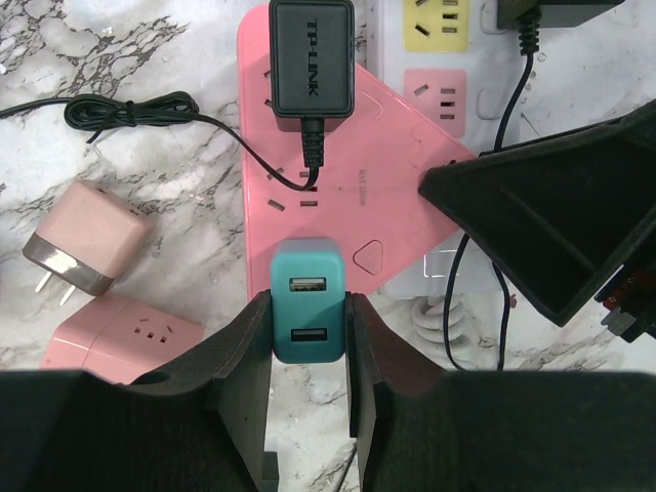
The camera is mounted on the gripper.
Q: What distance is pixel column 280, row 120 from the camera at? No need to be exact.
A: 13 centimetres
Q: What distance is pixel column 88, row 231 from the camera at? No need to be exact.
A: 19 centimetres
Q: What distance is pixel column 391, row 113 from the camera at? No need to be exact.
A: 17 centimetres
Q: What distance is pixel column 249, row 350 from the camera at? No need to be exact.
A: 9 centimetres
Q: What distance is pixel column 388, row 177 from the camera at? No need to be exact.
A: 18 centimetres
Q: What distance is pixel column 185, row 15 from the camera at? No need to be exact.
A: 20 centimetres
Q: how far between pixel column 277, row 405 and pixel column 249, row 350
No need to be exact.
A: 18 centimetres
